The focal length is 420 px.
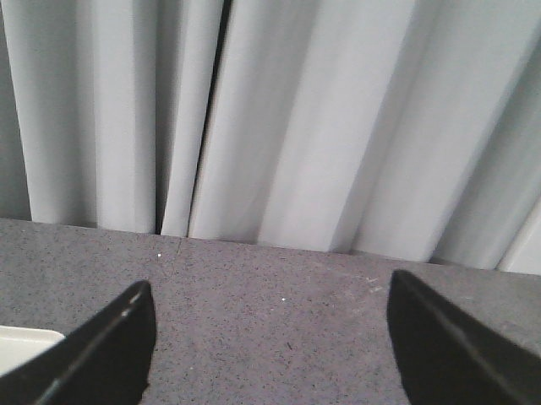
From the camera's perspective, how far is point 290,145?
2.062ft

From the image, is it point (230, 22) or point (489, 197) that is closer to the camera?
point (230, 22)

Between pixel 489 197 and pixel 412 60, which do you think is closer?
pixel 412 60

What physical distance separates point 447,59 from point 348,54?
0.139 meters

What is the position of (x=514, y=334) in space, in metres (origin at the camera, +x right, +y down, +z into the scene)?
(0.354, 0.204, 0.602)

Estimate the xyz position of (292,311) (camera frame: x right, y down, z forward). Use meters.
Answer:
(0.034, 0.164, 0.574)

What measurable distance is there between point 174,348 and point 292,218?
11.00 inches

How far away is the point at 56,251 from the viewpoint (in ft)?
1.972

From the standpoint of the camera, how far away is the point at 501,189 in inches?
26.17

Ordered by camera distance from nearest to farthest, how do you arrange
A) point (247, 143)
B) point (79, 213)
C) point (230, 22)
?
point (230, 22) → point (247, 143) → point (79, 213)

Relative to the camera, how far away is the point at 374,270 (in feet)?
2.212

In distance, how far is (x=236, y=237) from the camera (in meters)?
0.703

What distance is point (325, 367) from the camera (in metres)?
0.510

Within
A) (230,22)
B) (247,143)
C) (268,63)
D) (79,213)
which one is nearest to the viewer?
(230,22)

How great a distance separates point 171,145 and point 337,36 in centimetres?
27.0

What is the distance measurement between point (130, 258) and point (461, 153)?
19.99 inches

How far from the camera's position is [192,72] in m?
0.527

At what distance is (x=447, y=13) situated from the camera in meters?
0.543

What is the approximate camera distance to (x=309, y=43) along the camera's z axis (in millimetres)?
554

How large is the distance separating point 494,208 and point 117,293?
0.591m

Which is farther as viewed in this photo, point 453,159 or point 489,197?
point 489,197

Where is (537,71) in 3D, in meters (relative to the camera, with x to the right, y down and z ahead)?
(0.371, -0.168, 0.578)

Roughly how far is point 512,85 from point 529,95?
0.058m
